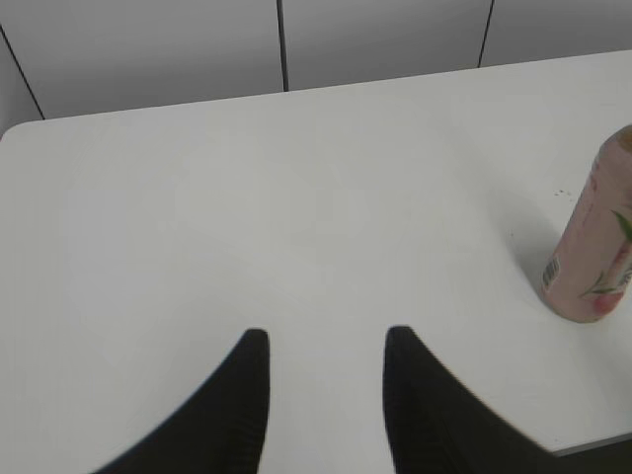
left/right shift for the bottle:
Right 22.2 centimetres.
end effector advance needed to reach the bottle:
26.8 centimetres.
